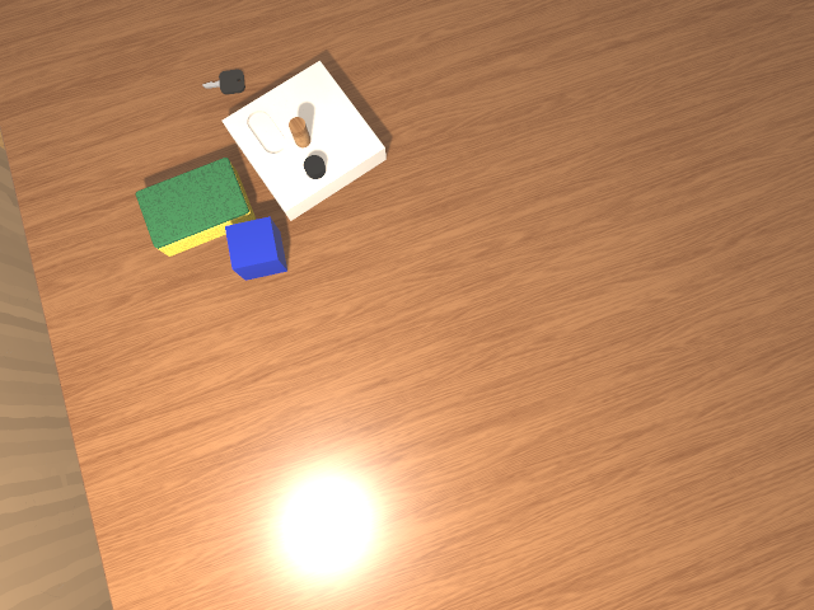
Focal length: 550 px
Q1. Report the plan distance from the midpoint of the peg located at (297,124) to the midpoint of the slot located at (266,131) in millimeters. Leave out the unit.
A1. 38

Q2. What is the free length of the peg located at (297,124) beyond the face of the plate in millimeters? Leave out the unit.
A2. 30

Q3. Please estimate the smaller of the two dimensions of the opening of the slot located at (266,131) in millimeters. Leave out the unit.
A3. 24

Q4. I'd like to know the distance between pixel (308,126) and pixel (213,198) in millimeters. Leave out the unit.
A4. 119

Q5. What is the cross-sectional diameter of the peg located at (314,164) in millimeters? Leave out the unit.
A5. 20

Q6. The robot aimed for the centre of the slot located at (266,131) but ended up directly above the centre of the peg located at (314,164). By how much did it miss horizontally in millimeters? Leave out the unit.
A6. 65

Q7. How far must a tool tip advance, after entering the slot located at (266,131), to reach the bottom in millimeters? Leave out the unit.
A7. 4

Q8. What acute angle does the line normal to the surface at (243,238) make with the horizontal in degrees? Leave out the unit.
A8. 90

